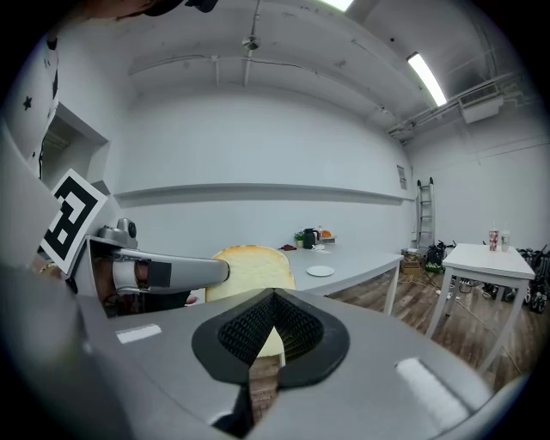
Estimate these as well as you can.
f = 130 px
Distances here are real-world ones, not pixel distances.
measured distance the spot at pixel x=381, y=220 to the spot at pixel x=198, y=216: 9 feet
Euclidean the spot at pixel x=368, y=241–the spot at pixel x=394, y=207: 4 feet
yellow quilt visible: False
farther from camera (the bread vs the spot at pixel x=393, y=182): The spot at pixel x=393, y=182
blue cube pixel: No blue cube visible
